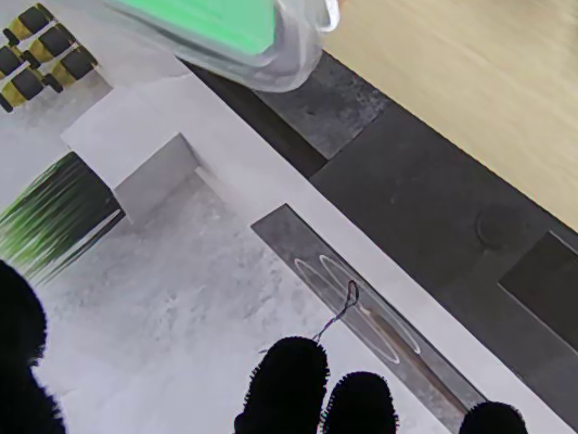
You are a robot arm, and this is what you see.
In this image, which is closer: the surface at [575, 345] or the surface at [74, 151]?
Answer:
the surface at [575, 345]
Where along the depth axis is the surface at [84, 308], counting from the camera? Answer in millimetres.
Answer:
about 483 mm
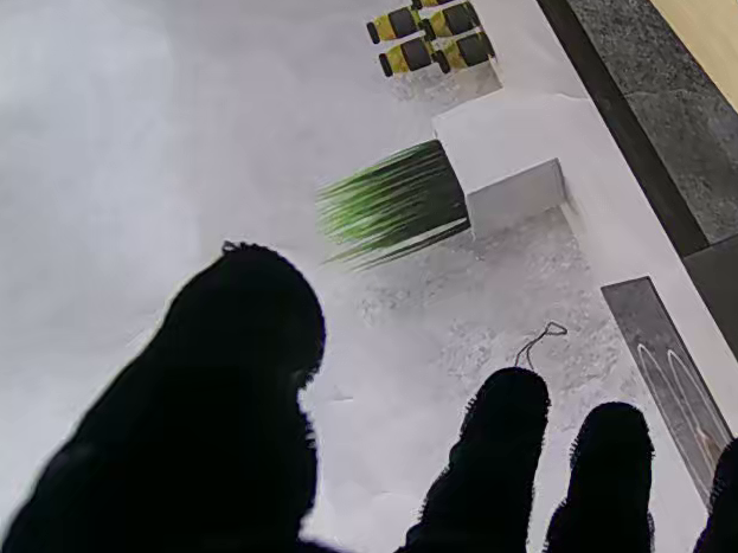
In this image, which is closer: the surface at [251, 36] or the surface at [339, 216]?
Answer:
the surface at [339, 216]
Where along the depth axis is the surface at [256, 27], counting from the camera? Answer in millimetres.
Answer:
about 642 mm
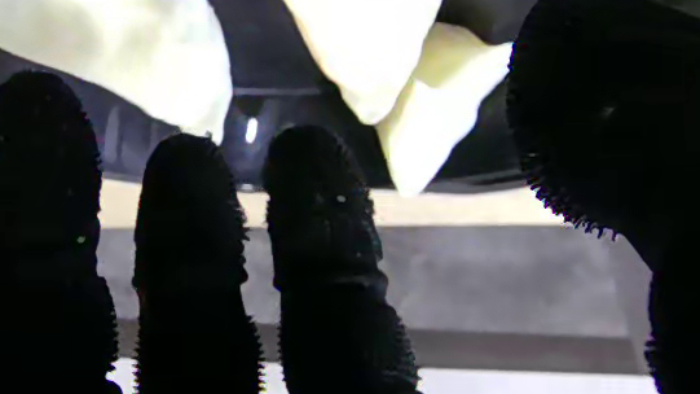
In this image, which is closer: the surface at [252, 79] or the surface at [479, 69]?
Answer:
the surface at [479, 69]
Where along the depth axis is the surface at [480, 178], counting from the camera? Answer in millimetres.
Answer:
about 242 mm
